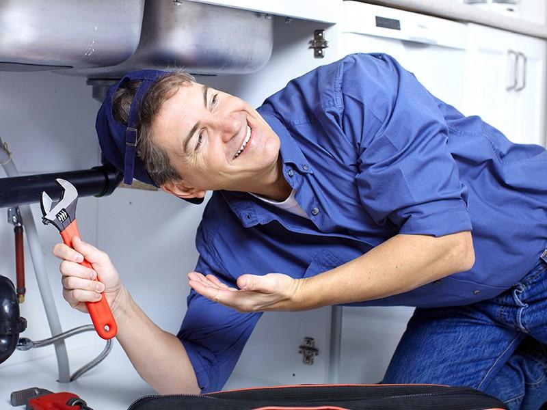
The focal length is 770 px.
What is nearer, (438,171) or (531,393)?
(438,171)

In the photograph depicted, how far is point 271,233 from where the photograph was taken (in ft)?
3.94

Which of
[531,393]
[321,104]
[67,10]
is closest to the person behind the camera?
[67,10]

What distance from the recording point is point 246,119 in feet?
3.33

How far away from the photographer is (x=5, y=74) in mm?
1393

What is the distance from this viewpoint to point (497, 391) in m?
1.32

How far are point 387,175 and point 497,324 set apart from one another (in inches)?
17.4

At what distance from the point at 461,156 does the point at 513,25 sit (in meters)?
0.85

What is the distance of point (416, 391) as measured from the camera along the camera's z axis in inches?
36.6

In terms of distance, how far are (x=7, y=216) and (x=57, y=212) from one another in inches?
20.9

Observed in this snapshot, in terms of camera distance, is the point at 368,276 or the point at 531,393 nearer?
the point at 368,276

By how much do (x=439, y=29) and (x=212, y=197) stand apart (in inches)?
24.0

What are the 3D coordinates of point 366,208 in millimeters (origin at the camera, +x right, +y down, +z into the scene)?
(129, 5, 1080)

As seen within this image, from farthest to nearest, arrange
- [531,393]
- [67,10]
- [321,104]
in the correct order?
1. [531,393]
2. [321,104]
3. [67,10]

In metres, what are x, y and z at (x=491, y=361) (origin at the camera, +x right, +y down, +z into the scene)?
(0.37, 0.26, 1.30)

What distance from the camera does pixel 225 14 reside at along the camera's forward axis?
112cm

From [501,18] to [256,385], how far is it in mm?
1003

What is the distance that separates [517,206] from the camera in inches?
46.8

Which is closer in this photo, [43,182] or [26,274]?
[43,182]

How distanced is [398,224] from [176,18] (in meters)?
0.42

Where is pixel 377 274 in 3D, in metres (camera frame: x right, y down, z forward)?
(0.13, 0.09, 1.01)

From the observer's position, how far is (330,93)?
107cm

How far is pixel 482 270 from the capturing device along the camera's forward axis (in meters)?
1.17
